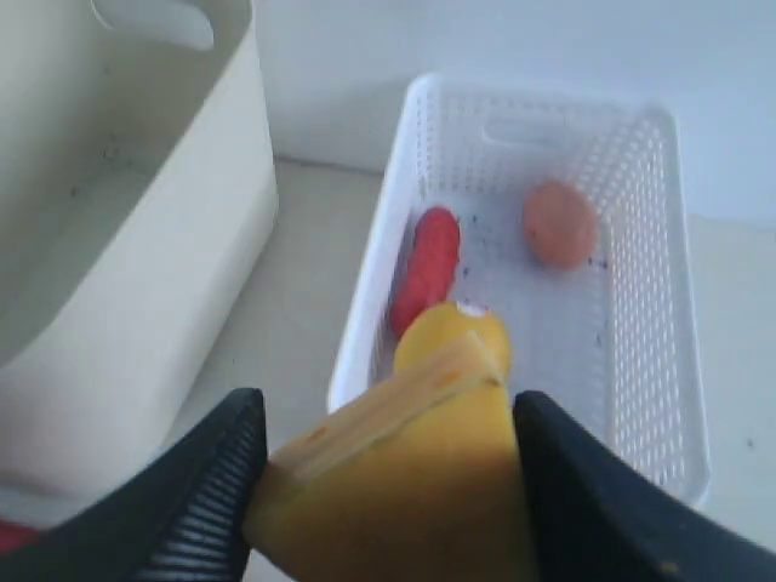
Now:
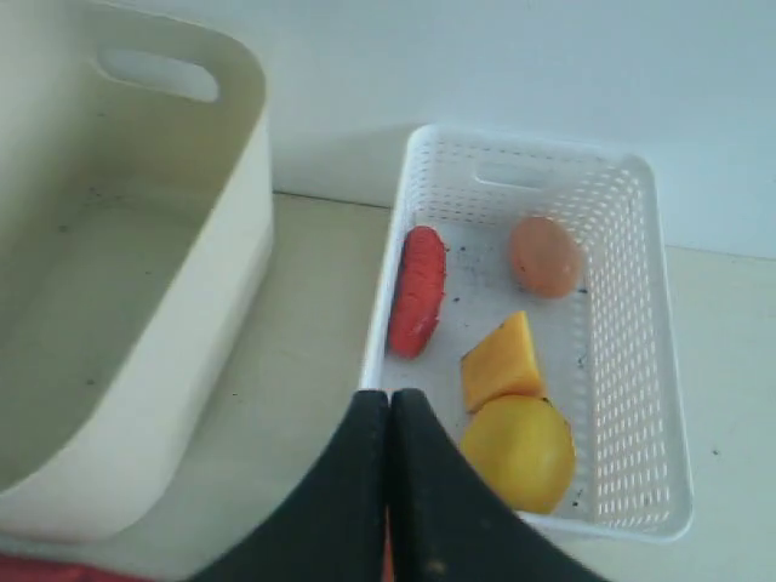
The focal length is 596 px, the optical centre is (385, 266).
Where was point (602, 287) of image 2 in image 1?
[622, 257]
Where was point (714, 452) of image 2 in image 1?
[749, 443]
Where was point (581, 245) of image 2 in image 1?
[602, 215]
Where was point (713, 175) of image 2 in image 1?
[749, 129]
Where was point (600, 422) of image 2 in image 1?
[618, 402]
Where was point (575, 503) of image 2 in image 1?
hidden
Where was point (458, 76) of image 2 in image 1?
[460, 18]
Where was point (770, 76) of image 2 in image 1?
out of view
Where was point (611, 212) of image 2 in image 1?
[632, 173]
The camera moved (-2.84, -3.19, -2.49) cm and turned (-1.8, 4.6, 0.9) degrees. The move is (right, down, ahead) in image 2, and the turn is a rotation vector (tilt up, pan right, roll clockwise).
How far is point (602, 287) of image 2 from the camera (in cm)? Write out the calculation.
Match in image 1: (622, 257)
Lens distortion: small
Without the rotation = (622, 257) rotated by (1.8, -4.6, -0.9) degrees = (568, 236)
Disparity in y = 236 - 287 = -51 px
Pixels from centre = 236 - 266 = -30 px
Depth = (focal length × move down - pixels from centre × move ahead) / disparity = (596 × (-3.19) - (-30) × (-2.49)) / (-51) = (-1901.24 - 74.7) / (-51) = -1975.94 / (-51) = 38.7 cm
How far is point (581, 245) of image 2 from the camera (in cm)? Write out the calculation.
Match in image 1: (602, 215)
Lens distortion: small
Without the rotation = (602, 215) rotated by (1.8, -4.6, -0.9) degrees = (549, 195)
Disparity in y = 195 - 245 = -50 px
Pixels from centre = 195 - 266 = -71 px
Depth = (focal length × move down - pixels from centre × move ahead) / disparity = (596 × (-3.19) - (-71) × (-2.49)) / (-50) = (-1901.24 - 176.79) / (-50) = -2078.03 / (-50) = 41.6 cm
